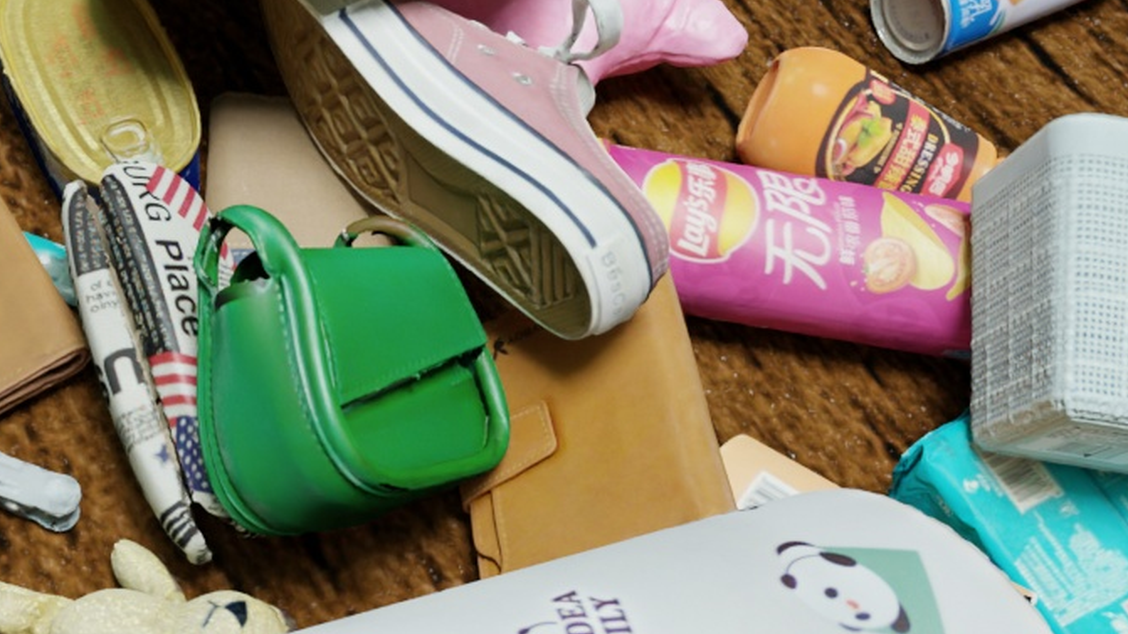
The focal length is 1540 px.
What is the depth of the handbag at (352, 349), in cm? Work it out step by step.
Edges: (258, 207), (258, 536)
True size across the view ~ 12.4 cm
Size in the image = 536 - 207 = 329 px
Depth = focal length * true size / size in the image = 1540 * 12.4 / 329 = 58.0 cm
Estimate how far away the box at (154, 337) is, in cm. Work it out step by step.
Edges: (139, 159), (187, 560)
True size across the view ~ 15.8 cm
Size in the image = sqrt((187 - 139)**2 + (560 - 159)**2) = 404 px
Depth = focal length * true size / size in the image = 1540 * 15.8 / 404 = 60.2 cm
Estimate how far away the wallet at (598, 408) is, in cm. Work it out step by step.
Edges: (462, 499), (715, 430)
True size across the view ~ 10.3 cm
Size in the image = sqrt((715 - 462)**2 + (499 - 430)**2) = 262 px
Depth = focal length * true size / size in the image = 1540 * 10.3 / 262 = 60.5 cm
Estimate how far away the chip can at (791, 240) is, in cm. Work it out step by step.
Edges: (608, 153), (971, 214)
True size across the view ~ 15.8 cm
Size in the image = sqrt((971 - 608)**2 + (214 - 153)**2) = 368 px
Depth = focal length * true size / size in the image = 1540 * 15.8 / 368 = 66.1 cm
